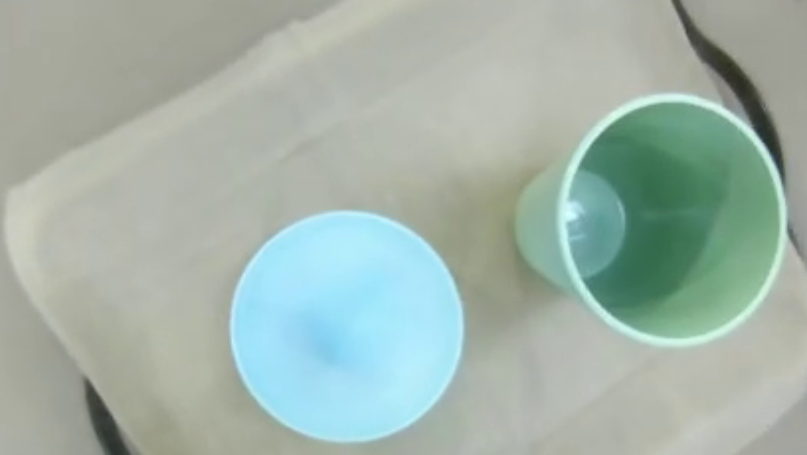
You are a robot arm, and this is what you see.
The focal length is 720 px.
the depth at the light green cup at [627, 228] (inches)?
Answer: The light green cup at [627, 228] sits about 14 in away.
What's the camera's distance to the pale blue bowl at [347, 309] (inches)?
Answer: Estimated at 14 in.
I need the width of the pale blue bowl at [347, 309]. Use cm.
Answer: Somewhere near 12 cm.
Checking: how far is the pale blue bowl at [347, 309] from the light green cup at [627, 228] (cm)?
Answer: It comes to 16 cm.
